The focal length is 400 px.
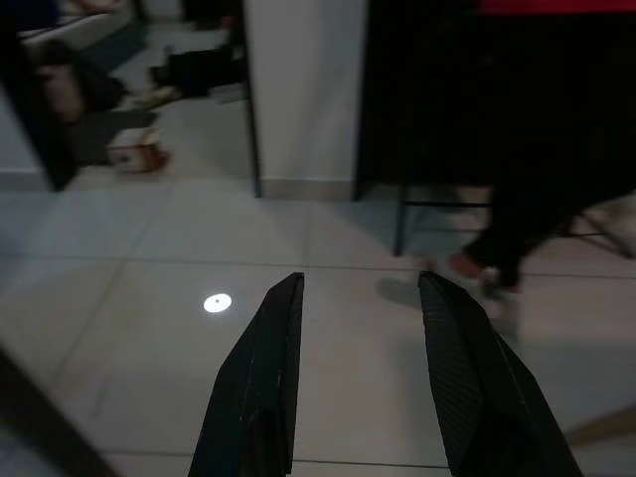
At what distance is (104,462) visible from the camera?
643 millimetres

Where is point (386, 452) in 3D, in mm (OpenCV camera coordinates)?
(137, 431, 816)

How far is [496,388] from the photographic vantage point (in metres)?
0.070

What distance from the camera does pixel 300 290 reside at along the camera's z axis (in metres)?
0.087

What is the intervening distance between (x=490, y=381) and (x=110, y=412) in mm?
969

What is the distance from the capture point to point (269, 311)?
8.5 cm

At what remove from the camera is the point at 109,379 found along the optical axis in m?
0.901

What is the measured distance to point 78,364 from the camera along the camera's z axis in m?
0.926

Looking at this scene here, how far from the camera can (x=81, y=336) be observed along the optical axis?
38.65 inches

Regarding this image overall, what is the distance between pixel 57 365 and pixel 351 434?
67.7cm

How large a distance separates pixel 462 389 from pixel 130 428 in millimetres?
934

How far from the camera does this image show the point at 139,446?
2.661ft

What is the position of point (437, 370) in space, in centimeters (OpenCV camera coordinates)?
(2.6, 2.8, 8.7)

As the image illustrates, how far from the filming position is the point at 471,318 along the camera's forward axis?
77 millimetres

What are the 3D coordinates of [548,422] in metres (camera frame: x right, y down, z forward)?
(0.037, 0.029, 0.065)

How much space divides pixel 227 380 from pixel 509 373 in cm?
5.1

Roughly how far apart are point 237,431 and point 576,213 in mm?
980

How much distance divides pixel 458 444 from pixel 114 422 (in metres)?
0.950
